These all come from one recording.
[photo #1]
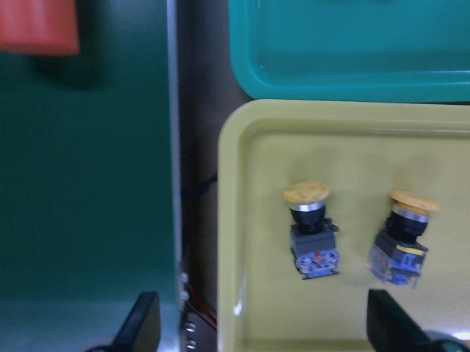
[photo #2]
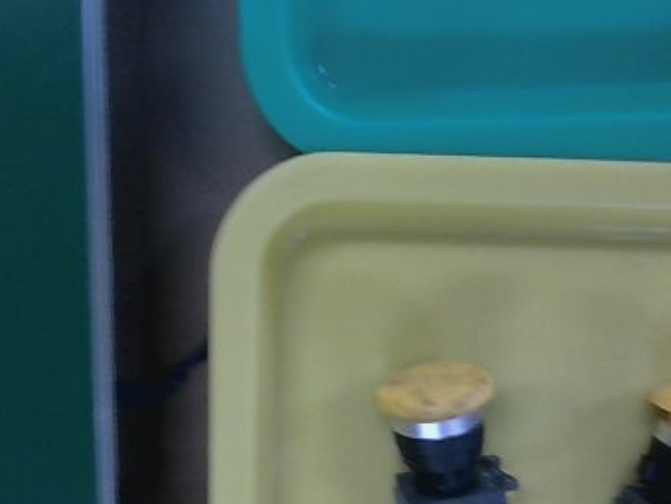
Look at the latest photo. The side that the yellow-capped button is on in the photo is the right.
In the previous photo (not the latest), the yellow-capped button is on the right.
